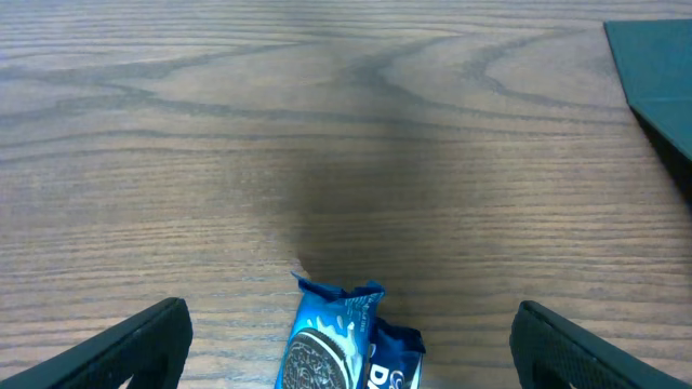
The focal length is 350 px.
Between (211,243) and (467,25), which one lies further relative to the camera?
(467,25)

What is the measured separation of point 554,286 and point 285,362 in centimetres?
17.5

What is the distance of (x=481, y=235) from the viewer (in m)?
0.239

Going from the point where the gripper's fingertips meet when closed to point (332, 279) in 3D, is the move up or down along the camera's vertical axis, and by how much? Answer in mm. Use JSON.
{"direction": "down", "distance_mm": 22}

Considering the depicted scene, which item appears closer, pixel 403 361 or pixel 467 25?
pixel 403 361

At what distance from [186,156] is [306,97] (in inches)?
3.93

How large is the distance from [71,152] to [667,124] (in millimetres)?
433

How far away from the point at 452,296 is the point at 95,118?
0.294 meters

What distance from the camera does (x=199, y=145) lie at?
26.1 centimetres

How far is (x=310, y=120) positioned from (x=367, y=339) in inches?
6.30

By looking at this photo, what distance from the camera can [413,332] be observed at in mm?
200

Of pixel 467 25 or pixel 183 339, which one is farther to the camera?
pixel 467 25

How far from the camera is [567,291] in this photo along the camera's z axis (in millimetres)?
227

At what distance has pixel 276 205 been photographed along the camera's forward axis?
246 millimetres

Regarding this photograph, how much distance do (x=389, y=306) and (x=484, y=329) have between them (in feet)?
0.201

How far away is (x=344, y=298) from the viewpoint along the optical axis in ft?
0.627

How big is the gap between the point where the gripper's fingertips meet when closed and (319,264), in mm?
140

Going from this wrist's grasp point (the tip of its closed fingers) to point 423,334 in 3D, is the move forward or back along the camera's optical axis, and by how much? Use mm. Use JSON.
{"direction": "forward", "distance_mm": 125}

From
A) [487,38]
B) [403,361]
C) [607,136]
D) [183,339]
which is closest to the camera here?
[183,339]

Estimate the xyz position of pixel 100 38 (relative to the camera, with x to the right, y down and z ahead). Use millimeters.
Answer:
(-210, -132, 292)

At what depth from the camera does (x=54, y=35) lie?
294 mm

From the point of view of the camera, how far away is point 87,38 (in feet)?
0.960

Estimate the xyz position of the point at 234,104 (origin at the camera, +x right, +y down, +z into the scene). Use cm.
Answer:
(-8.9, -7.0, 27.1)

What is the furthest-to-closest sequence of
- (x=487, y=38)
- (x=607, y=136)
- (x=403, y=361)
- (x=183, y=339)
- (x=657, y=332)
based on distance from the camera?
1. (x=487, y=38)
2. (x=607, y=136)
3. (x=657, y=332)
4. (x=403, y=361)
5. (x=183, y=339)

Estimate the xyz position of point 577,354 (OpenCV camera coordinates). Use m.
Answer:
(0.045, 0.032, 0.069)

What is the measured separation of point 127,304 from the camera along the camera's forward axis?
226 mm

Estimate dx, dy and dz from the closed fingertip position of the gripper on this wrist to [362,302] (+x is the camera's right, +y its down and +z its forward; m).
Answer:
(0.008, 0.024, 0.093)
